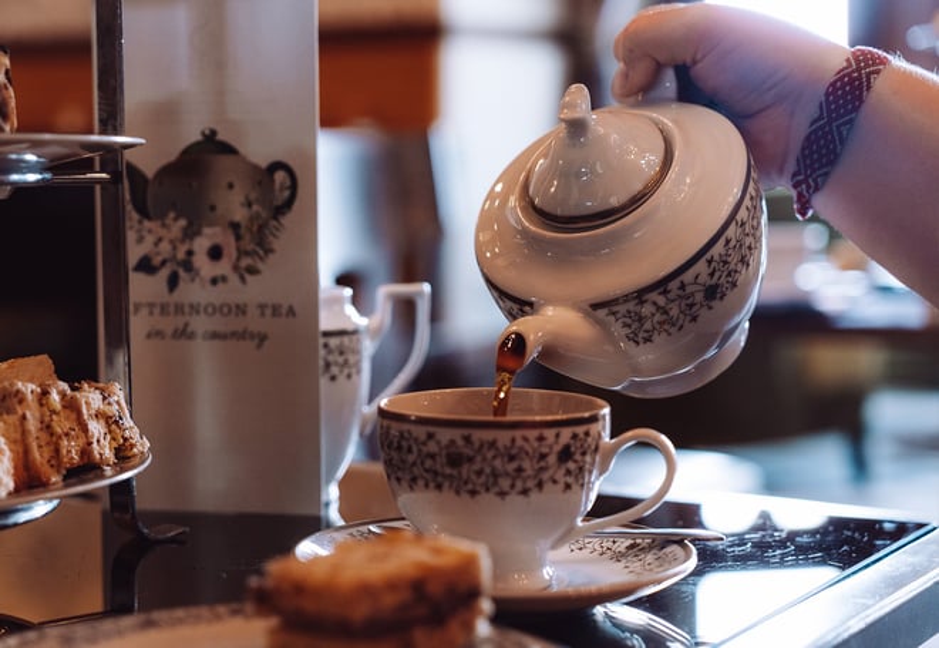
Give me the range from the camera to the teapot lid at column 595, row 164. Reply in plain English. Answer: From the lens, the teapot lid at column 595, row 164 is about 768 millimetres away.
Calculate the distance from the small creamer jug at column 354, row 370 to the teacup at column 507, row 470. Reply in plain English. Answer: The actual distance between the small creamer jug at column 354, row 370 and the teacup at column 507, row 470 is close to 272 millimetres.
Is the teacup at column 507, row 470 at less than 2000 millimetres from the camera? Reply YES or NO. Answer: YES
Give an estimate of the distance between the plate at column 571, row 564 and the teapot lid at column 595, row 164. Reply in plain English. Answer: The vector from the plate at column 571, row 564 to the teapot lid at column 595, row 164 has a length of 154 millimetres.
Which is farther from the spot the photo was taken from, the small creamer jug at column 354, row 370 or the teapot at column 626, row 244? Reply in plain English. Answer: Of the small creamer jug at column 354, row 370 and the teapot at column 626, row 244, the one with the larger depth is the small creamer jug.
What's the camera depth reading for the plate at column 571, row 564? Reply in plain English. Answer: The estimated depth of the plate at column 571, row 564 from the camera is 759 millimetres.
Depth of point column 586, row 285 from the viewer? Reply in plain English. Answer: The z-distance from the camera to point column 586, row 285 is 755 millimetres.
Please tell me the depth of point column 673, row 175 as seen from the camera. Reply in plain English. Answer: Point column 673, row 175 sits 769 millimetres from the camera.
